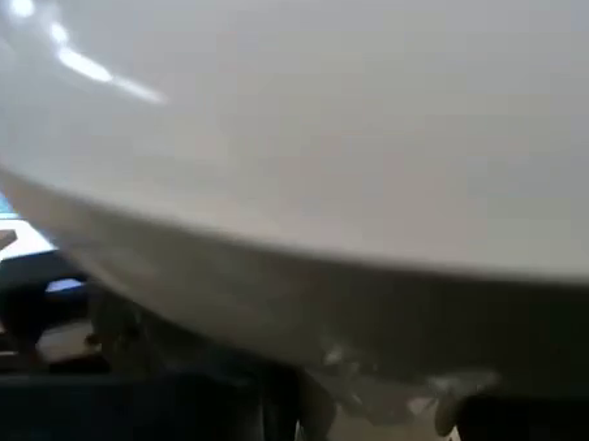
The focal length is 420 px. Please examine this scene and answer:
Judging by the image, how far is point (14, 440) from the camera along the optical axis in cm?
4.0

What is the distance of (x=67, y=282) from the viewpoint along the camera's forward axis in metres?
0.128

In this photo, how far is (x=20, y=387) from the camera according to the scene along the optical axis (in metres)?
0.039

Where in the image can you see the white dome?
[347,133]

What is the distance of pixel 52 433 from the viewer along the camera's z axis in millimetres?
39

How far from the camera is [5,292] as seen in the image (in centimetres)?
12.4

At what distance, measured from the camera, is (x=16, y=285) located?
0.125 metres

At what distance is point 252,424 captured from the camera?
52 millimetres

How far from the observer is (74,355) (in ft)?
0.435
